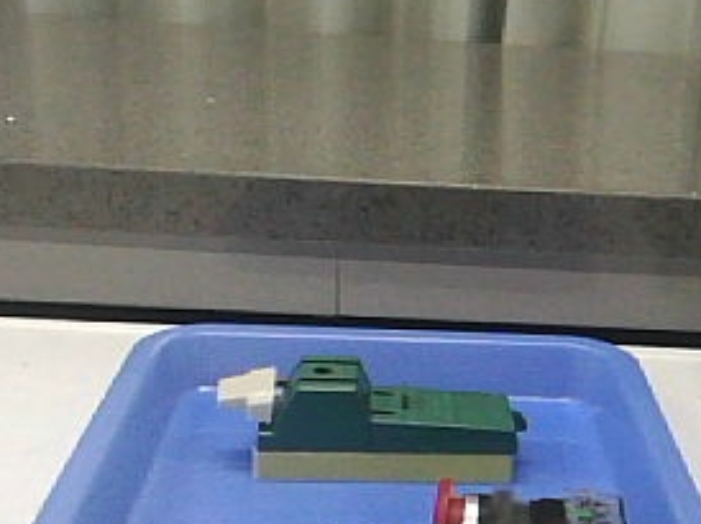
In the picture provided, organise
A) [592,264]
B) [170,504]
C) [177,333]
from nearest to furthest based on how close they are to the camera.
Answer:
[170,504]
[177,333]
[592,264]

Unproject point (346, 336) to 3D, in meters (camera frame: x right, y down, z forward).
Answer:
(-0.002, 0.040, 0.678)

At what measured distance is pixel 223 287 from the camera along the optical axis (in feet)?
2.519

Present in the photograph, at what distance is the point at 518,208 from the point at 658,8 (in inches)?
24.75

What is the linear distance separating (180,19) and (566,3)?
0.398m

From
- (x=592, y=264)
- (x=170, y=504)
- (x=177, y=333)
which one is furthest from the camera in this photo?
(x=592, y=264)

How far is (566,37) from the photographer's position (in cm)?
132.1

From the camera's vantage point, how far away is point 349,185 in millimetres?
732

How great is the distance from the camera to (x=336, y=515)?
546 mm

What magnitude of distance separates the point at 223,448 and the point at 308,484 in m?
0.055

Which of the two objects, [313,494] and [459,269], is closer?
[313,494]

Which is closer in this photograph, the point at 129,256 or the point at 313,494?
the point at 313,494

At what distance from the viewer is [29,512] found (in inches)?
21.79

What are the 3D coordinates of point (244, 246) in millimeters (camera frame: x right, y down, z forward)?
(-62, -9, 753)

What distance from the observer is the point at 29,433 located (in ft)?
2.055

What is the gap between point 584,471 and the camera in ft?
1.926

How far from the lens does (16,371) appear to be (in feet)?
2.284

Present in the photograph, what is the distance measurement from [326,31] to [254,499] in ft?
2.691

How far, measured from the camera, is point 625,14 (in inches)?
50.07

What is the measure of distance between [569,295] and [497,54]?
20.76 inches

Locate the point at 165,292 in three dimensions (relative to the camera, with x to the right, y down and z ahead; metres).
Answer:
(-0.111, 0.019, 0.771)

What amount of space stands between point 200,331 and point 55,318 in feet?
0.483
